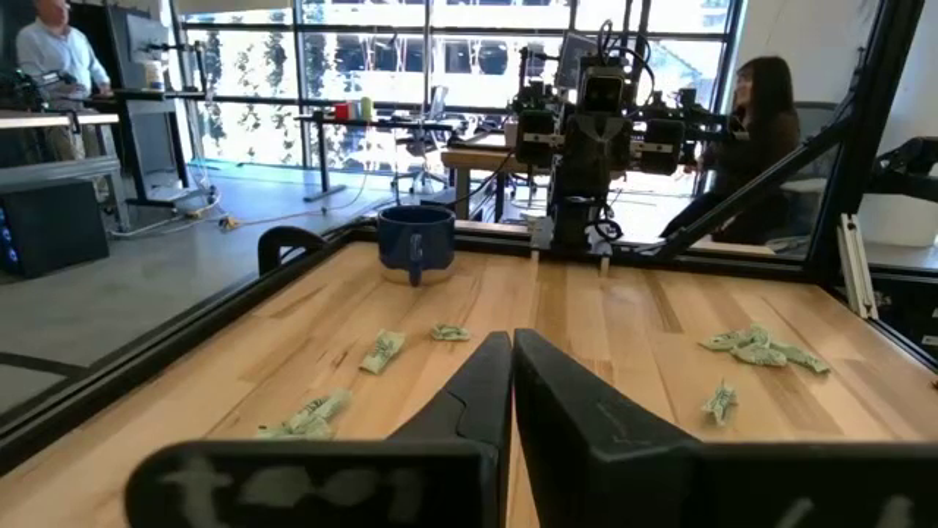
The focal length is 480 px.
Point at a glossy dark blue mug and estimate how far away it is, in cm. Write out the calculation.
Pixel: (415, 226)
Opposite edges: (380, 246), (453, 246)
Apparent size = 453 - 380 = 73 px
Actual size: about 9.7 cm
Distance = focal length * actual size / apparent size = 480 * 9.7 / 73 = 63.8 cm
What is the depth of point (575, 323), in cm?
55.1
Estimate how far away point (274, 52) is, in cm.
453.0
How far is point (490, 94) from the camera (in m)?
4.342
